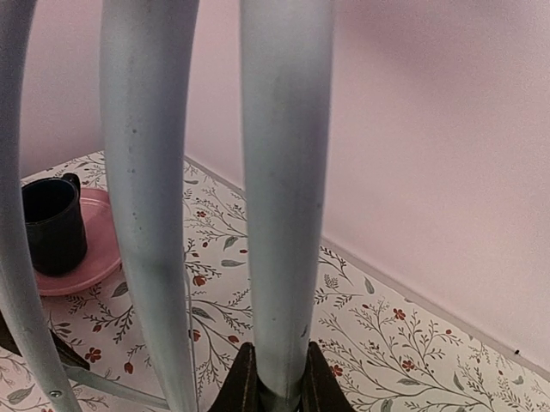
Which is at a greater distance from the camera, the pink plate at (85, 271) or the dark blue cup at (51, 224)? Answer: the pink plate
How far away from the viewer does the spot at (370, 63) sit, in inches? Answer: 13 inches
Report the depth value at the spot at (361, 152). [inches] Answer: 15 inches
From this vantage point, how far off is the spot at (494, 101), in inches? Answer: 10 inches
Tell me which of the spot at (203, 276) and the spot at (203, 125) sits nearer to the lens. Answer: the spot at (203, 276)
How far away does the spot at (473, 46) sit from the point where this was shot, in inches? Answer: 10 inches
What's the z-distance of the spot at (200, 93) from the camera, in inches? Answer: 20 inches
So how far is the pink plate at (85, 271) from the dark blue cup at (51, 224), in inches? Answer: 3 inches
